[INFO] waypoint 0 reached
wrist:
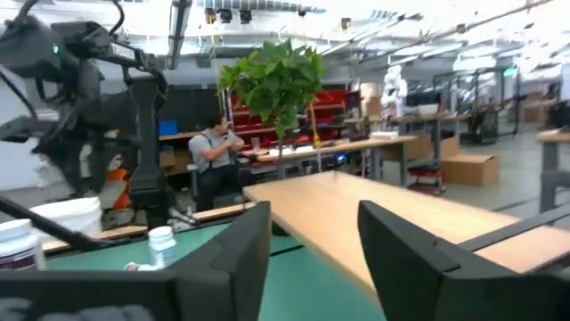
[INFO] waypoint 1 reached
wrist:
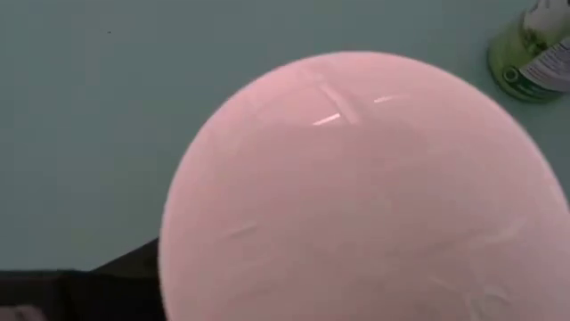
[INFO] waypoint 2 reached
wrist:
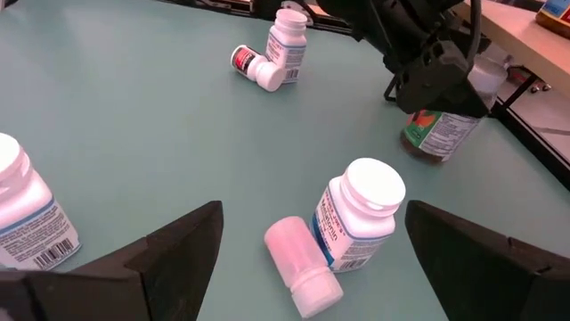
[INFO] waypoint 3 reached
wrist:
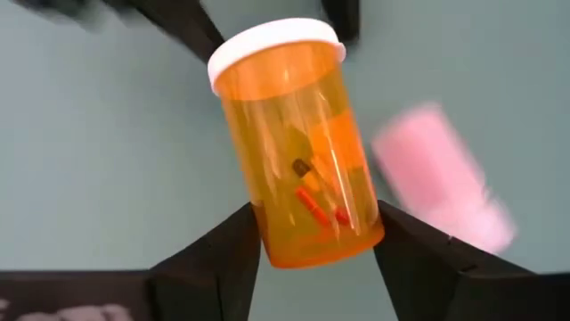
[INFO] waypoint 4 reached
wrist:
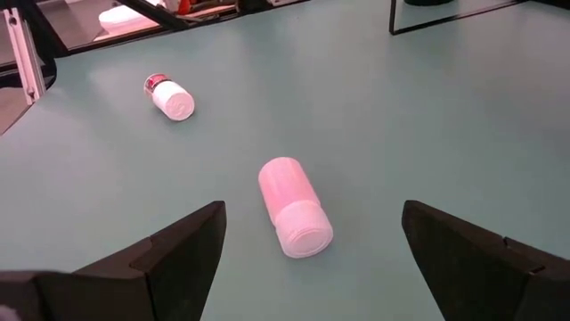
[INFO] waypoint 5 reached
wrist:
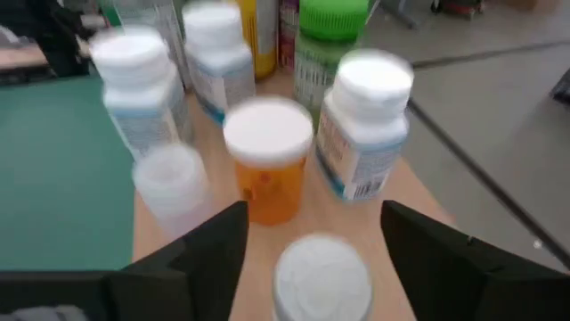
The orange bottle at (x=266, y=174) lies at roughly 0.5 feet from the camera.
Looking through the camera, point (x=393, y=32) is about 8.4 feet away.
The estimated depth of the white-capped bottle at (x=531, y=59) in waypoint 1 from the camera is 0.5 feet.
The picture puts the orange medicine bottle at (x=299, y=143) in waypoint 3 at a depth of 0.3 feet.
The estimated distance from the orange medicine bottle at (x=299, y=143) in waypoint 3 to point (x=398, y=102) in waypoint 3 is 0.3 feet.
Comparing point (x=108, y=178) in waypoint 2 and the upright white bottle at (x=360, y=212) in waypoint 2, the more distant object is point (x=108, y=178) in waypoint 2.
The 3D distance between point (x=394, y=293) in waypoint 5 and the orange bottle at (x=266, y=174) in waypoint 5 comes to 0.3 feet.
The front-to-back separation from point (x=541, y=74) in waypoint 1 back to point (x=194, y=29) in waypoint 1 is 0.1 feet.
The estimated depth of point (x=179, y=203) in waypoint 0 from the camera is 2.4 feet.
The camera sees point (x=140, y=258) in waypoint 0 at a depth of 1.9 feet.
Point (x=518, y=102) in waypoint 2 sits 1.5 feet from the camera.
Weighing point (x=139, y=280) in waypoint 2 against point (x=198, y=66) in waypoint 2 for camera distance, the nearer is point (x=139, y=280) in waypoint 2.
